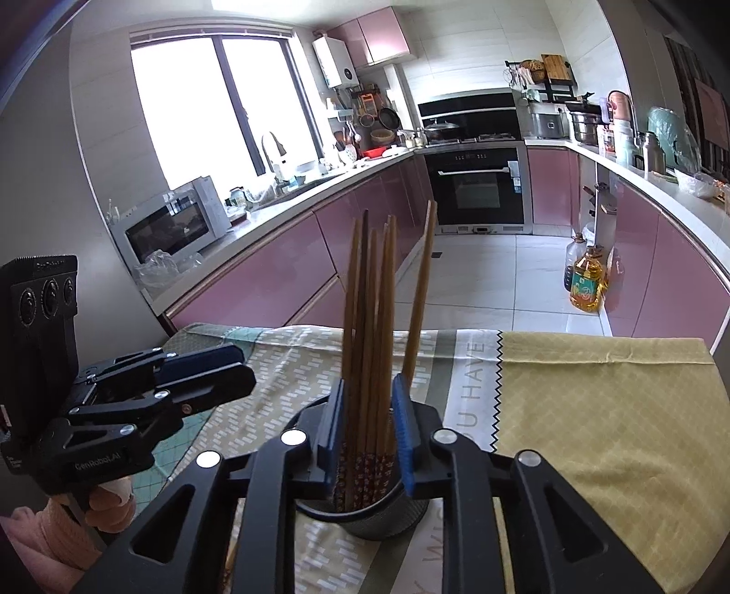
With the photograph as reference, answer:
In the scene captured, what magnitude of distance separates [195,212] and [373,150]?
1.811 meters

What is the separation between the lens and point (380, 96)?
2.103 meters

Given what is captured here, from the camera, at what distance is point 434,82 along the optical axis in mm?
1849

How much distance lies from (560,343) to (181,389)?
334 millimetres

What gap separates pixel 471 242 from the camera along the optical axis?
82.50 inches

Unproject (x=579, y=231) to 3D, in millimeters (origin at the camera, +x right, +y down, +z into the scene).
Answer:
(1505, -601, 1493)

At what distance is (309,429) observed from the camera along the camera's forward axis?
8.9 cm

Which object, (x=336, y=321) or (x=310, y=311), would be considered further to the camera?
(x=336, y=321)

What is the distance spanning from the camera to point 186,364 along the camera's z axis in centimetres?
14.2

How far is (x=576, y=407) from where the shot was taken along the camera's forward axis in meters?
0.197

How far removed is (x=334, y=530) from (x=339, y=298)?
1.133 m

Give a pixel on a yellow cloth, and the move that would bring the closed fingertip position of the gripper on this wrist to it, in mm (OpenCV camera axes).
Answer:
(593,411), offset (209, 51, 55)

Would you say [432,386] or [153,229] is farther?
[153,229]

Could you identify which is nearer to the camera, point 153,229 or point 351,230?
point 153,229

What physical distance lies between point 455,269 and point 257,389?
1.737 m

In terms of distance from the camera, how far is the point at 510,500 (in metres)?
0.060

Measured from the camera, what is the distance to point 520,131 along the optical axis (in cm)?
171.7

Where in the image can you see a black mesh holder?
(378, 518)

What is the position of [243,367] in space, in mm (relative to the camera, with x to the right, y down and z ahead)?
(-61, 25, 129)
